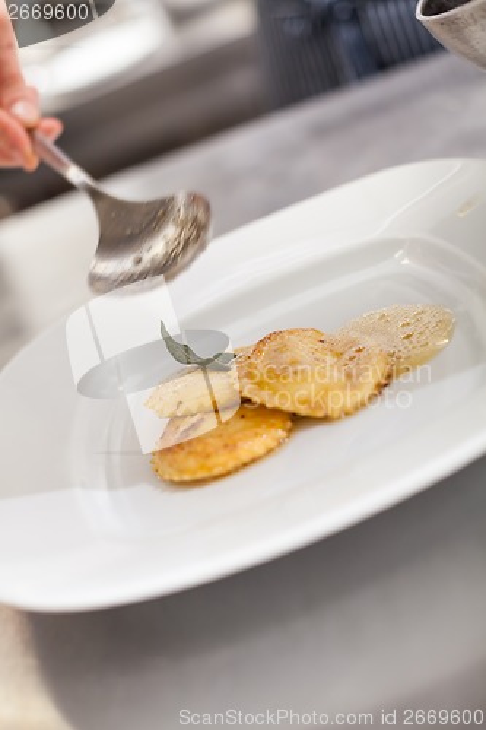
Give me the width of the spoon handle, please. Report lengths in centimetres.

1.0 centimetres.

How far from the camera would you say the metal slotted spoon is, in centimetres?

74.9 centimetres.

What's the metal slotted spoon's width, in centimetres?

6.4 centimetres.

